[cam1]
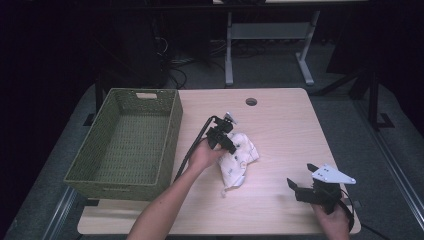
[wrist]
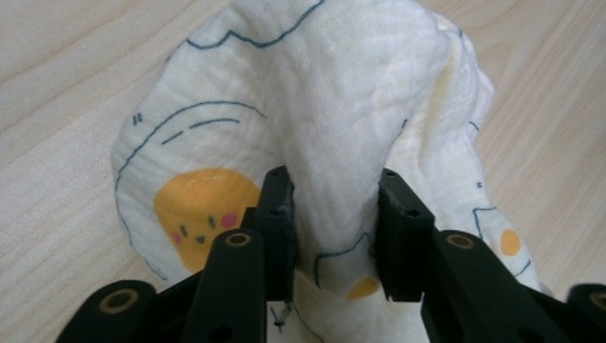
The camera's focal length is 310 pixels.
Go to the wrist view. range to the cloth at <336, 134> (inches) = 3.3
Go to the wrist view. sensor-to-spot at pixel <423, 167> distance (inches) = 4.2
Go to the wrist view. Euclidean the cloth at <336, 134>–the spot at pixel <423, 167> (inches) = 1.6
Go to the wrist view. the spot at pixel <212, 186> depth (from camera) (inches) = 3.9
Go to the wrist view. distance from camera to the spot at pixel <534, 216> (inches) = 6.3
